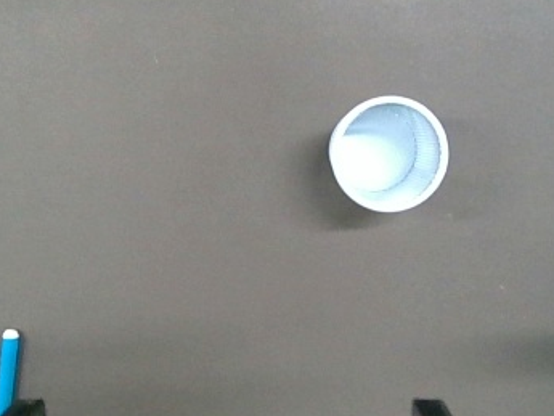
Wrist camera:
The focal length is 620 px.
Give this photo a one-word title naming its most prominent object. Cup
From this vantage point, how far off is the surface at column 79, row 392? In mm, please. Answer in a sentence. It's about 615 millimetres away.
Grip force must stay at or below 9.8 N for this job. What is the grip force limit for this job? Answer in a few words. 9.8 N at most
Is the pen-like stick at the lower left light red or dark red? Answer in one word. Blue
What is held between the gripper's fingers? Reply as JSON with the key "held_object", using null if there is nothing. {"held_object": null}
